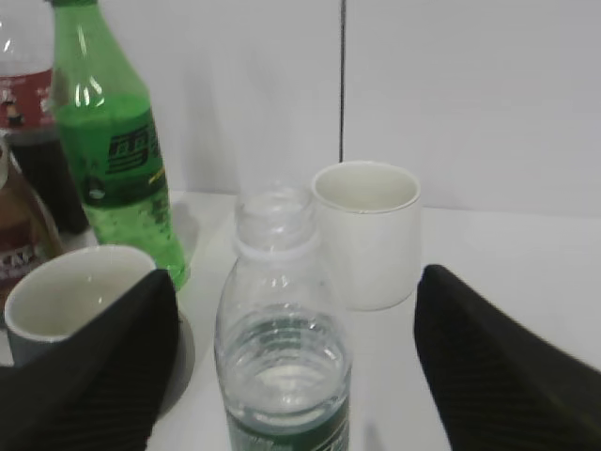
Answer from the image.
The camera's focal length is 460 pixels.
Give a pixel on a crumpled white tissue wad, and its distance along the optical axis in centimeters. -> I'd need a view that shows the crumpled white tissue wad, and this one doesn't.
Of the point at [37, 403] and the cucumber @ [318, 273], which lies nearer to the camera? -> I can't spot any cucumber.
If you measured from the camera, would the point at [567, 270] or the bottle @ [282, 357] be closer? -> The bottle @ [282, 357].
